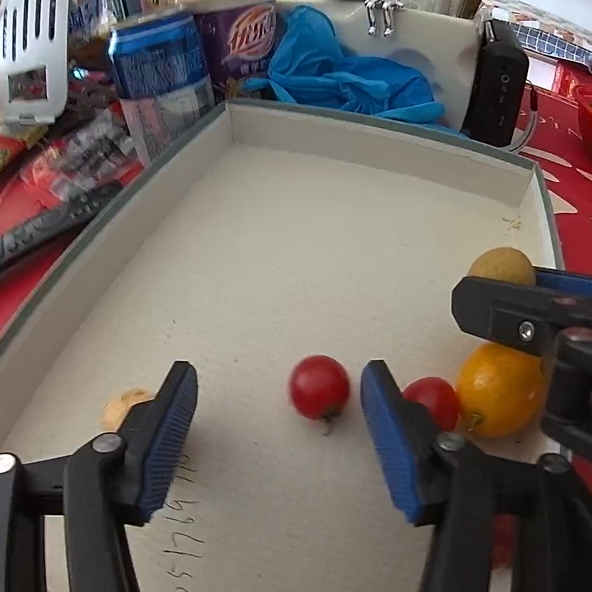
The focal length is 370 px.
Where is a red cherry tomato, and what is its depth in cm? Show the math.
Pixel: (319, 387)
Edges: (304, 417), (334, 358)
Span in the image = √((334 − 304)² + (417 − 358)²) = 66 px
Actual span ≈ 2.2 cm
Distance from the camera = focal length × actual span ÷ span in the image = 370 × 2.2 ÷ 66 = 12.3 cm
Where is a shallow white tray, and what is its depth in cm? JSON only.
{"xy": [537, 201], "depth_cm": 16.4}
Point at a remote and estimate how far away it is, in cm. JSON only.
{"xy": [25, 238], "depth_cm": 19.4}
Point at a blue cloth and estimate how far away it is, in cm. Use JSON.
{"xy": [348, 74], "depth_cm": 22.6}
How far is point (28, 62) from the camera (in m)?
0.223
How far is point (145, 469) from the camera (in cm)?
7.0
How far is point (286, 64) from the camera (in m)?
0.238
